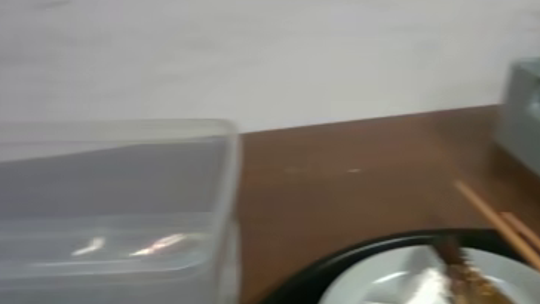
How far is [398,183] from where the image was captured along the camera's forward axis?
1.683 ft

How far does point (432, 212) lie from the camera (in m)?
0.456

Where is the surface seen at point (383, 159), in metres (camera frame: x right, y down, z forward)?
(0.137, 0.009, 0.567)

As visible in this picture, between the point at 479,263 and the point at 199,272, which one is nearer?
the point at 199,272

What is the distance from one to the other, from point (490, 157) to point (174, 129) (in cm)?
37.9

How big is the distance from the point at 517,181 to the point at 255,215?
0.290 metres

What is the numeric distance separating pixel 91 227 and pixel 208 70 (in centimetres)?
24.8

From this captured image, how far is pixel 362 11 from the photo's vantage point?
0.621 meters

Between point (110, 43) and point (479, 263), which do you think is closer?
point (479, 263)

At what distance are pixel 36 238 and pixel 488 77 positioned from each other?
623 mm

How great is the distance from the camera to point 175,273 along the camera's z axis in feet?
0.782

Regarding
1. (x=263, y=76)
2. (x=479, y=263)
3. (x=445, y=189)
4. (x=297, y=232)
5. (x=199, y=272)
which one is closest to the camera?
(x=199, y=272)

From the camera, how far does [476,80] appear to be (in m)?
0.700

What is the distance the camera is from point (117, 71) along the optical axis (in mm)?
586

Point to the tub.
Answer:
[33,254]

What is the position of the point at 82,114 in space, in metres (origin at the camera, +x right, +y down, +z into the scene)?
(-0.215, -0.041, 0.597)

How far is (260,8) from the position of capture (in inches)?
23.32

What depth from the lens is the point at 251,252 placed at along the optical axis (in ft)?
1.352
